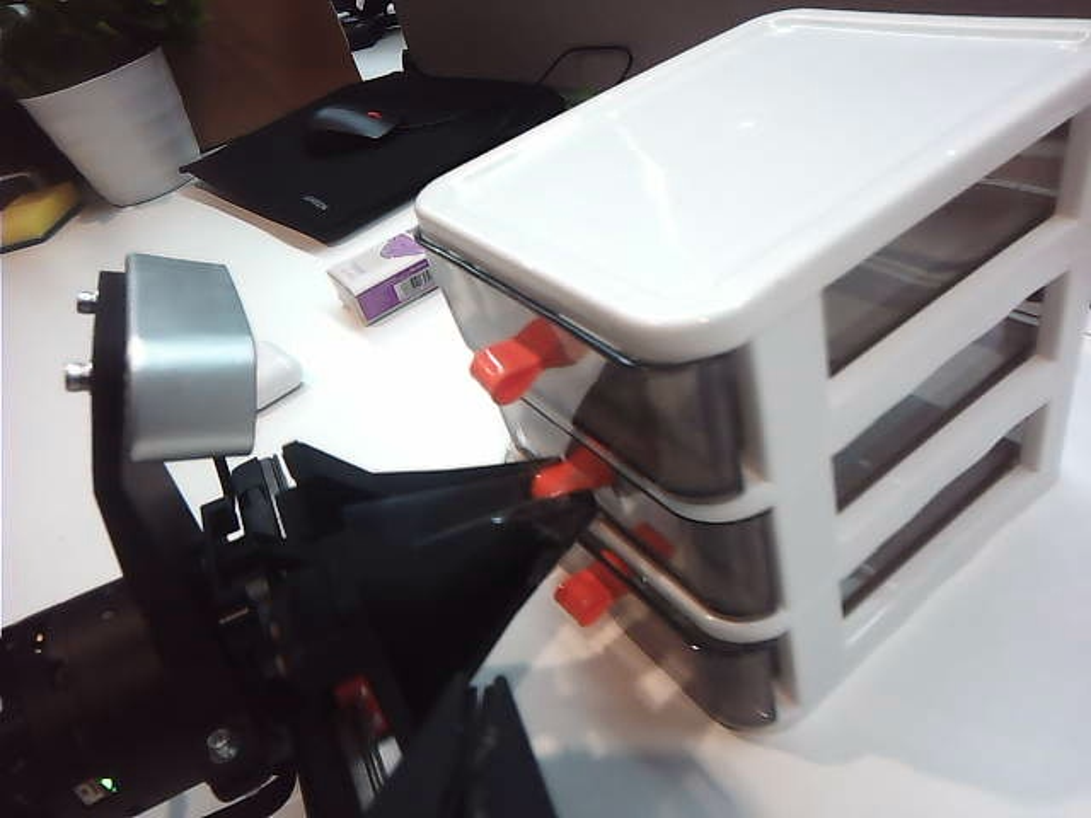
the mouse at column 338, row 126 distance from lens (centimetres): 75.4
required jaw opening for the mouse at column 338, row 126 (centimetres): 4.2
